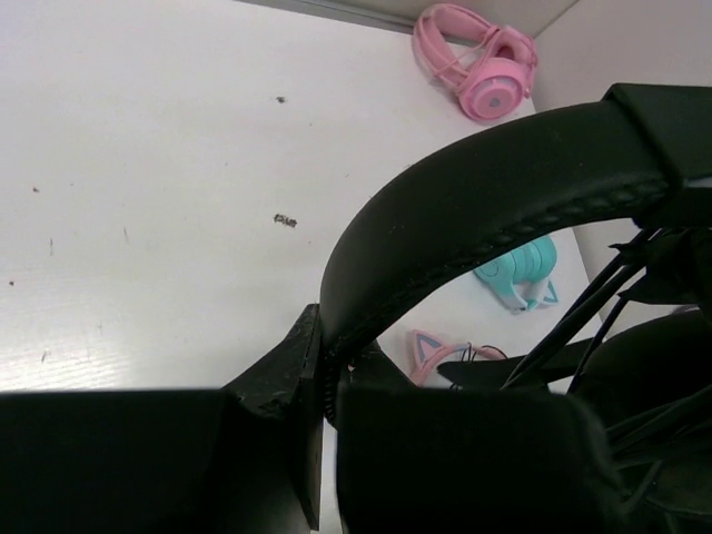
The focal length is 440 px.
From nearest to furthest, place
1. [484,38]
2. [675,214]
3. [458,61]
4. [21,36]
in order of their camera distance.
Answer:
[675,214]
[21,36]
[458,61]
[484,38]

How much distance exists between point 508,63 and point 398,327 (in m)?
0.436

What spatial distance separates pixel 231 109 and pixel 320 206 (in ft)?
0.522

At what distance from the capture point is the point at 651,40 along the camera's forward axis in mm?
674

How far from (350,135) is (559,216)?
572 millimetres

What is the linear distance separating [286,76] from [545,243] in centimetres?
43.3

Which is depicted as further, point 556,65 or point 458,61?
point 556,65

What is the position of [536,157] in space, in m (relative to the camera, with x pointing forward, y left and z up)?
(0.073, -0.030, 0.019)

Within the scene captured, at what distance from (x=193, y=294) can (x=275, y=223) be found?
0.128 m

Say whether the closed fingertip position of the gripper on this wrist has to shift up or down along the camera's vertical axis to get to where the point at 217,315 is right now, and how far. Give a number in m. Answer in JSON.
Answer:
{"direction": "down", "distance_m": 0.030}

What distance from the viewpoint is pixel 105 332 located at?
0.411 metres

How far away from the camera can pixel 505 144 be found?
0.077m

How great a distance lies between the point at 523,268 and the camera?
611mm

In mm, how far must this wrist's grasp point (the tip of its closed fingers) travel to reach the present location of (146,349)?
344

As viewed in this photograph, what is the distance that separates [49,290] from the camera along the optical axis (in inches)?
15.66

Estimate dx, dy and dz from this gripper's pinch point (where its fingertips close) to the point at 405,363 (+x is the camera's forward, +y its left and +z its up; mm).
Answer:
(409, -69, -101)

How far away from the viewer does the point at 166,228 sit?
1.512ft

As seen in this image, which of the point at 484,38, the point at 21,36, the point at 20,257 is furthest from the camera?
the point at 484,38

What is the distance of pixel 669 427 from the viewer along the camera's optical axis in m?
0.153

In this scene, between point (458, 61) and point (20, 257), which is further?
point (458, 61)

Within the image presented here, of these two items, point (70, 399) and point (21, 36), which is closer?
point (70, 399)

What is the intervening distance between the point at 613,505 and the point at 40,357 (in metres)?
0.465

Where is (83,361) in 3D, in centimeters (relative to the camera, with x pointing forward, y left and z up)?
(39.7, 25.0, -8.3)

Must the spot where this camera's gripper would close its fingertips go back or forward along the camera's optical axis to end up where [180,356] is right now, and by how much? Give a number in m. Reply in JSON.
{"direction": "forward", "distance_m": 0.287}

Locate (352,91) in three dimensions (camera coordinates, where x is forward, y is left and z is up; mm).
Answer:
(630, 6, 259)

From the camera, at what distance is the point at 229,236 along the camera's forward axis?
0.492 m

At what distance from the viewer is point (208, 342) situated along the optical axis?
453 mm
